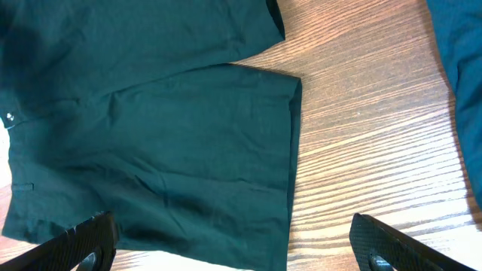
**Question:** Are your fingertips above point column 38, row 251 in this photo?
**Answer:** Yes.

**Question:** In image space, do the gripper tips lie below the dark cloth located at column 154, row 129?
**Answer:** Yes.

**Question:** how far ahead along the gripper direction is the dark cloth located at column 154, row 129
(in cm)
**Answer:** 26.0 centimetres.

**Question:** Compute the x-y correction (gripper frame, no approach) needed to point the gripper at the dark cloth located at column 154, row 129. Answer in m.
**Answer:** 0.126 metres left / 0.072 metres down.

